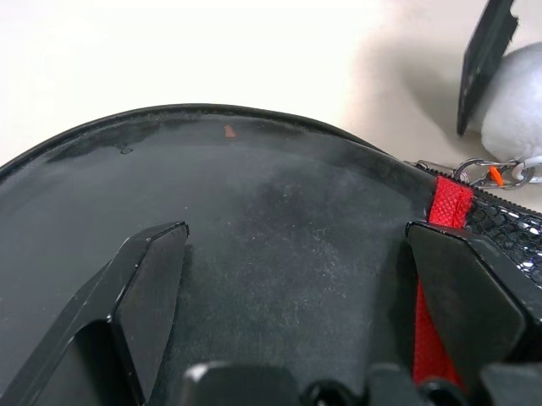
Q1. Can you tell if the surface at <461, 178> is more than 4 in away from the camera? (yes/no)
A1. yes

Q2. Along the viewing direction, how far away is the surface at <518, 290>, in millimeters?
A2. Somewhere near 62 mm.

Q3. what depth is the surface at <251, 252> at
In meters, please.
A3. 0.107 m from the camera.

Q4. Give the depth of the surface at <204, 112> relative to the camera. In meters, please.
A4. The depth is 0.136 m.

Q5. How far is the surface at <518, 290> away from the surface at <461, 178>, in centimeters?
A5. 8.5 cm or so.

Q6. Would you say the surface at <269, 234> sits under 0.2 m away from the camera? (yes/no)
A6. yes

